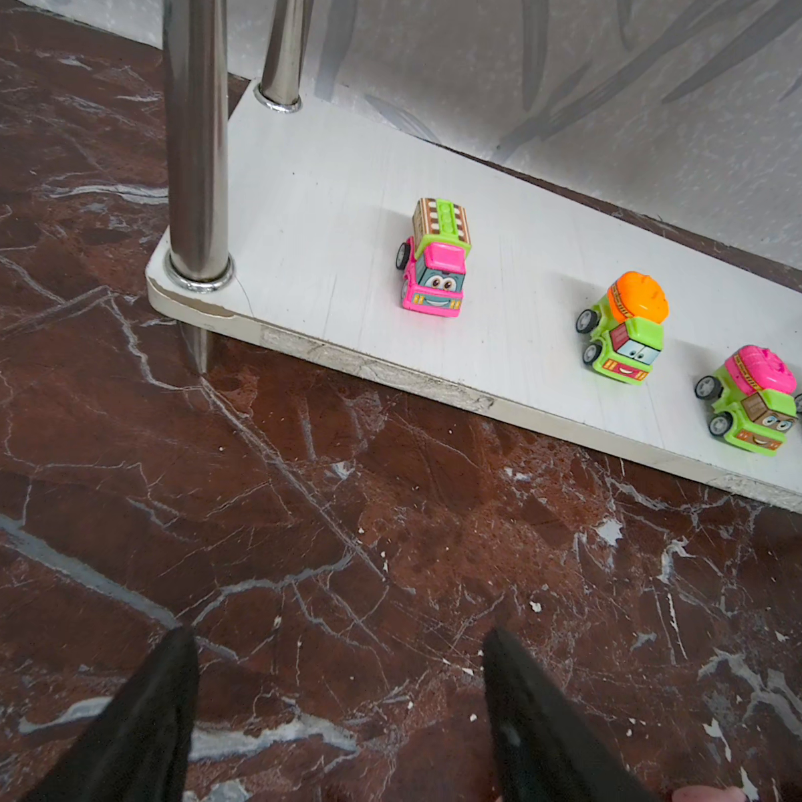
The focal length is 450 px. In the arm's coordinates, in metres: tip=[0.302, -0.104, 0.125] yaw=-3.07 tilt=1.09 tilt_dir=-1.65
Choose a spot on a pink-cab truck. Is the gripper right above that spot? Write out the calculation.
Pink-cab truck: pixel (430, 254)
Going straight down, the gripper lands at: (260, 697)
Offset right in the picture: about 0.050 m
Offset up in the picture: about 0.161 m
Picture right, in the arm's axes = (cos(yaw), sin(yaw)) = (cos(-3.07), sin(-3.07)) = (-0.997, -0.072)
Picture up, in the arm's axes = (-sin(yaw), cos(yaw)) = (0.072, -0.997)
Move = offset right * picture right + offset up * picture up = 0.050 * (-0.997, -0.072) + 0.161 * (0.072, -0.997) = (-0.038, -0.164) m
New position = tip + move = (0.302, -0.104) + (-0.038, -0.164) = (0.264, -0.268) m
Distance to move = sqrt((-0.038)^2 + (-0.164)^2) = 0.168 m
Lined up (within 0.02 m)? 0.168 >= 0.02, so no
